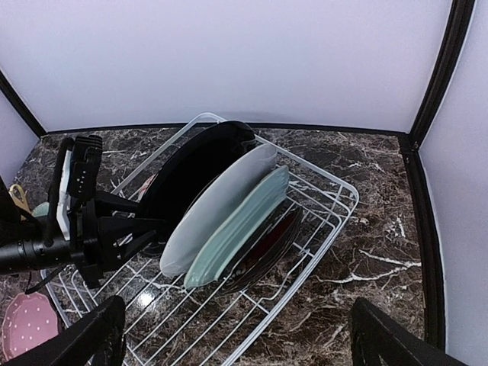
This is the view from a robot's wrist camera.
Distance, the rack @ (177, 325) to the plate @ (223, 197)? Measure in centimeters.
Answer:
25.4 centimetres
What does the plate @ (223, 197) measure lengthwise? Measure in centimeters.
Answer:
17.9 centimetres
How much distance separates the camera from the plate @ (223, 197)? Measure in centimeters.
Answer:
24.2 centimetres
